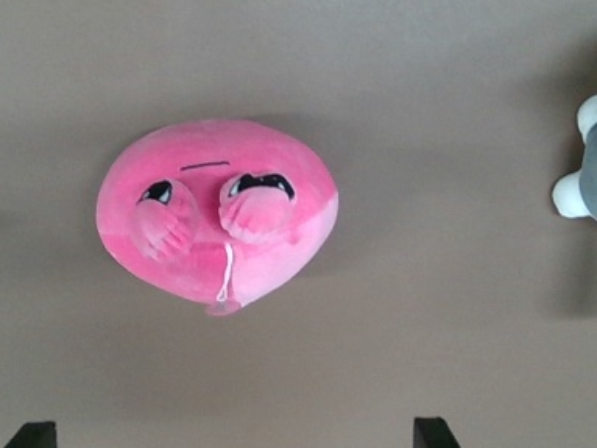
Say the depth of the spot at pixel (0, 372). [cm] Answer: 60.0
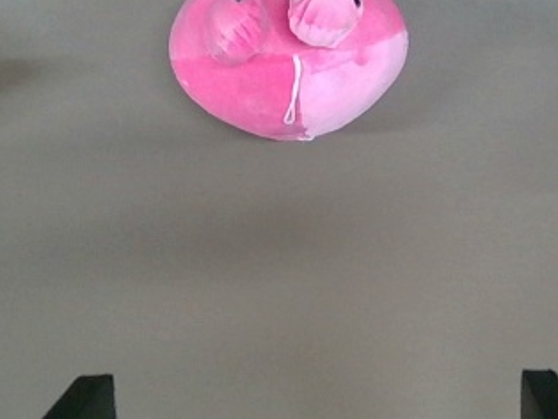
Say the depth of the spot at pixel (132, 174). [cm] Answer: 68.4
